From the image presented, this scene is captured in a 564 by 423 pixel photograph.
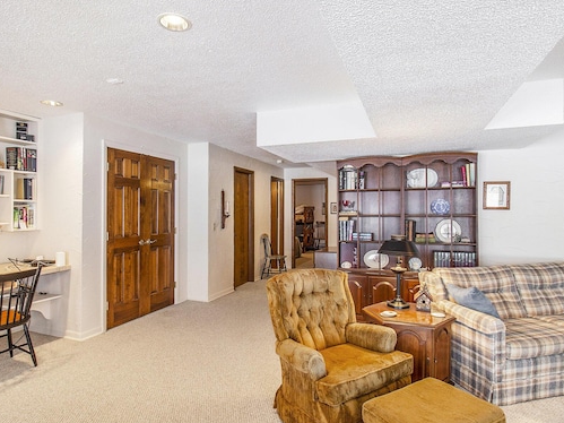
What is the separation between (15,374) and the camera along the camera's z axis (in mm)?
3066

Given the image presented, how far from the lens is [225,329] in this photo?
4.32 meters

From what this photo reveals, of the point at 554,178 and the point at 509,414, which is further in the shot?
the point at 554,178

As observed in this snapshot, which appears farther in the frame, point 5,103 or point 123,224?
point 123,224

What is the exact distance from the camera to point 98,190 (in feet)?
13.6

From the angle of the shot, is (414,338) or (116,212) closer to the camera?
(414,338)

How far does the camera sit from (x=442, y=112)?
287 cm

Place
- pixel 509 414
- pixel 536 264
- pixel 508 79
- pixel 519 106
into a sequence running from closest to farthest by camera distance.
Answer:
1. pixel 508 79
2. pixel 509 414
3. pixel 519 106
4. pixel 536 264

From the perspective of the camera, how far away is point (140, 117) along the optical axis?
13.4 feet

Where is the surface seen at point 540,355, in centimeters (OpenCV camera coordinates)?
(187, 105, 276)

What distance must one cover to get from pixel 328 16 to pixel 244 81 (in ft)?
5.32

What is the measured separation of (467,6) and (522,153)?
3.45 meters

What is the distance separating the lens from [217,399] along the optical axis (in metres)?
2.71

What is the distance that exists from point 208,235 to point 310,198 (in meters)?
7.84

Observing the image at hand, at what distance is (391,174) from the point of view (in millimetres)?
4844

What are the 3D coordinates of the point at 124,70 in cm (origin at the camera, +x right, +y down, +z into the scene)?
(-117, -105, 278)

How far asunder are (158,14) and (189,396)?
253 centimetres

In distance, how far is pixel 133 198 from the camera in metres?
4.62

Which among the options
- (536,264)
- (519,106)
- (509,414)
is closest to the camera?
(509,414)

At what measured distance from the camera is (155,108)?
12.3 ft

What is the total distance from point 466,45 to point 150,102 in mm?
2772

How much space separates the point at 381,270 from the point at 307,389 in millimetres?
2695

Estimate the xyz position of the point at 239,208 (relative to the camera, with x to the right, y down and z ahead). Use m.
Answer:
(-0.78, -0.05, 6.71)
